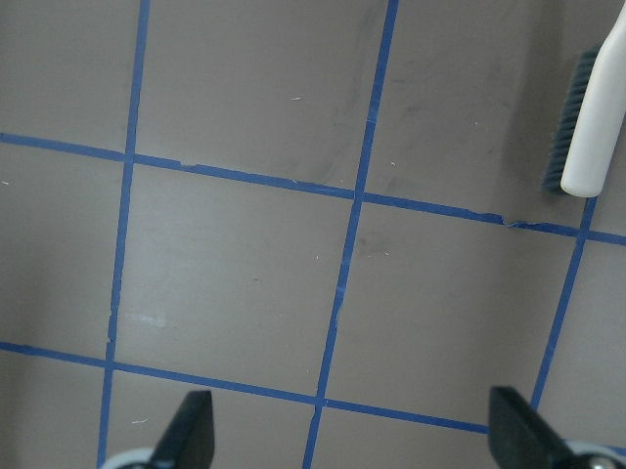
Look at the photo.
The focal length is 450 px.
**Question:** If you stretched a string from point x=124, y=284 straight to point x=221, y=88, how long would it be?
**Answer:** I'd say 23.8 cm.

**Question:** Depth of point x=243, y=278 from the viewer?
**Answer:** I'd estimate 49.5 cm.

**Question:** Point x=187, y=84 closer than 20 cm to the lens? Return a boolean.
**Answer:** False

